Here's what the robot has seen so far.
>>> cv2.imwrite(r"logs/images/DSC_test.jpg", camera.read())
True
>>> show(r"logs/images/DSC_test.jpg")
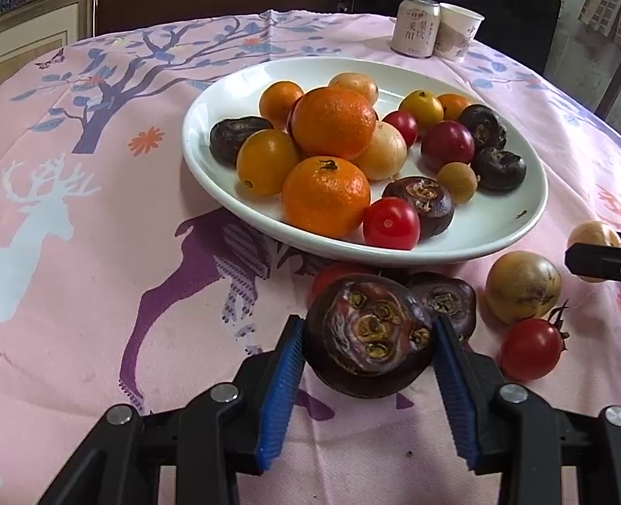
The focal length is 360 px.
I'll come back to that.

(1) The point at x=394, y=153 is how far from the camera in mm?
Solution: 213mm
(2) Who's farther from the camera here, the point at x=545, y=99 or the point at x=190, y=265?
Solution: The point at x=545, y=99
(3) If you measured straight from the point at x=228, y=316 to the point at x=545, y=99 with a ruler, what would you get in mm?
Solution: 466mm
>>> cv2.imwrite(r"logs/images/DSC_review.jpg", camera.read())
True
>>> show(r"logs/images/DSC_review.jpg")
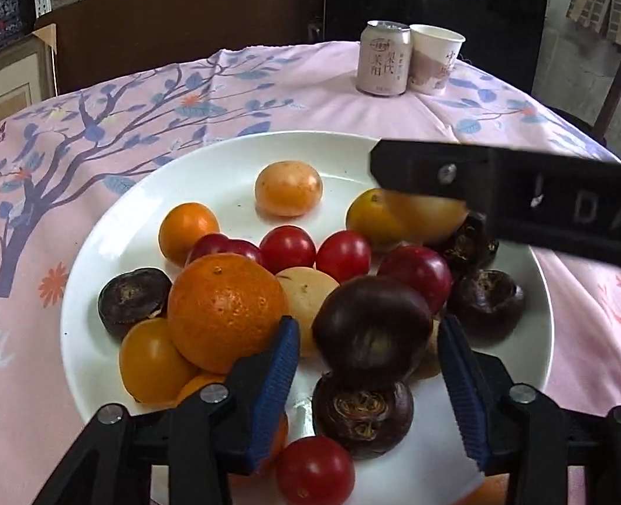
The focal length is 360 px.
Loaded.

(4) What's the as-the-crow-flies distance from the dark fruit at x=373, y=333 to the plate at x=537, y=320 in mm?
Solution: 105mm
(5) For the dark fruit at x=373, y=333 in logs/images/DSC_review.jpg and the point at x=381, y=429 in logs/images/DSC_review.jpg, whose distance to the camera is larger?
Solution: The point at x=381, y=429 in logs/images/DSC_review.jpg
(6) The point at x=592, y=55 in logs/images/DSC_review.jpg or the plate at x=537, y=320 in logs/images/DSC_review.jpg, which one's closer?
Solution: The plate at x=537, y=320 in logs/images/DSC_review.jpg
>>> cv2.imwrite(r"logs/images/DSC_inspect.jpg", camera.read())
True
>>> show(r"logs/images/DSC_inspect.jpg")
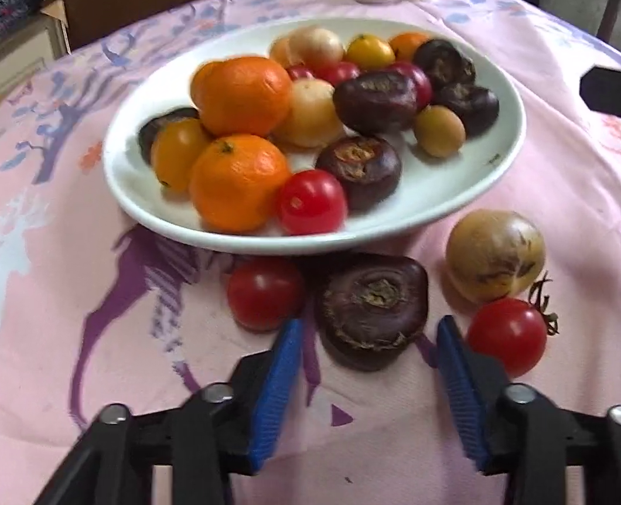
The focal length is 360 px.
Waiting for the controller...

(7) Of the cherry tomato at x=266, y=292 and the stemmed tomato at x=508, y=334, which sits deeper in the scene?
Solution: The cherry tomato
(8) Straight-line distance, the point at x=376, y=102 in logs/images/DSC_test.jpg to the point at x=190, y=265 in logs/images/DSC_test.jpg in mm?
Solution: 224mm
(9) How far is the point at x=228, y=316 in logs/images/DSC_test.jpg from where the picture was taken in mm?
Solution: 167mm
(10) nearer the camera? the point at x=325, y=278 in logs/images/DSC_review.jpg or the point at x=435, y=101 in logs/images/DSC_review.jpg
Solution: The point at x=325, y=278 in logs/images/DSC_review.jpg
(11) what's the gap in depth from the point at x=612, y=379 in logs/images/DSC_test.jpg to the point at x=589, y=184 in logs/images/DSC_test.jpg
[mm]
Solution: 129mm
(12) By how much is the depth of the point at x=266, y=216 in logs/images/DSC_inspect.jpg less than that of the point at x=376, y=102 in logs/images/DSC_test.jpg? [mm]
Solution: 157mm
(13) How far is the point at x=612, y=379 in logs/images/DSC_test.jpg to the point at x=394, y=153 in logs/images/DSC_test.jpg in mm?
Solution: 191mm
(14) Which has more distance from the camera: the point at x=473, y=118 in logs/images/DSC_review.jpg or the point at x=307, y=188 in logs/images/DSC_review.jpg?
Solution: The point at x=473, y=118 in logs/images/DSC_review.jpg
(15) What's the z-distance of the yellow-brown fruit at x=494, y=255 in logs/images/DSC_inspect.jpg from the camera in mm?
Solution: 115mm
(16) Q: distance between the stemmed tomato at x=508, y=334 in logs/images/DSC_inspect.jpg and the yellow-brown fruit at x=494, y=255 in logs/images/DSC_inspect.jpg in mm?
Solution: 29mm
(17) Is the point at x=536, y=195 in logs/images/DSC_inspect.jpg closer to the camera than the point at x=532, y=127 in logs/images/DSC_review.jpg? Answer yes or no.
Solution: Yes
